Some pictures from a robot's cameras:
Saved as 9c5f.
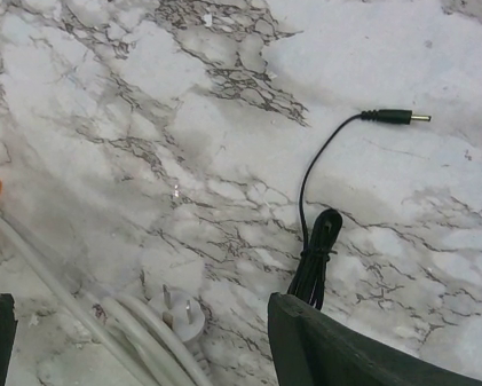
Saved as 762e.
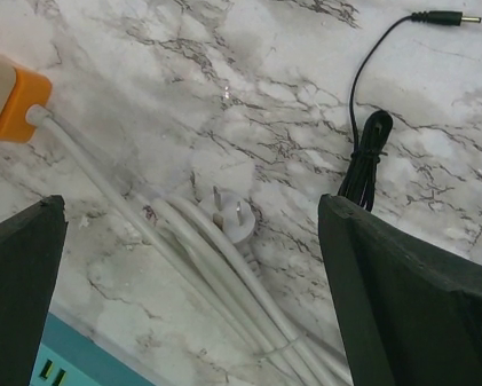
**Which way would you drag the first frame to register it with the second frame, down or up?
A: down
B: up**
B: up

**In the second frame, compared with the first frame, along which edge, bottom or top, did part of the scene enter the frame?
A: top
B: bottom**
B: bottom

